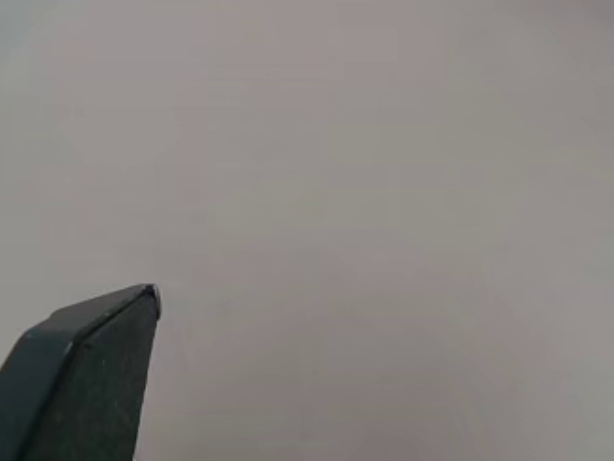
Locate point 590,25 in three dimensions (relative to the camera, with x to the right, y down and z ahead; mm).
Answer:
(121, -88, 313)

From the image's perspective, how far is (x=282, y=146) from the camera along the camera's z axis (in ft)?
1.010

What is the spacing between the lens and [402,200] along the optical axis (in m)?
0.280

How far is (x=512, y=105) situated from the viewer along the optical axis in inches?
11.67

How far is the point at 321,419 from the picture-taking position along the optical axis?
0.220m

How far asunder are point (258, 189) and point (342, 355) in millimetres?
87

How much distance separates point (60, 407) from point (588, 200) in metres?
0.234

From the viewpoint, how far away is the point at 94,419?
76 millimetres

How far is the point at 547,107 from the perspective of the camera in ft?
0.959

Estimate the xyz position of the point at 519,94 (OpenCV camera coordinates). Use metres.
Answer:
(0.086, -0.055, 0.299)

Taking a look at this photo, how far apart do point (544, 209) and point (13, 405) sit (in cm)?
23.0

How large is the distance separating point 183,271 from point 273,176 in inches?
2.10

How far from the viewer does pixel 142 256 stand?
0.949ft

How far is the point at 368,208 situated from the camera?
0.281 metres

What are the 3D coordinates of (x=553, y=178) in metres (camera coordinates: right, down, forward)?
(0.092, -0.020, 0.273)

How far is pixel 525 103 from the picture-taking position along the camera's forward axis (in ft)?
0.970

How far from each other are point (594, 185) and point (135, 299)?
21.6cm
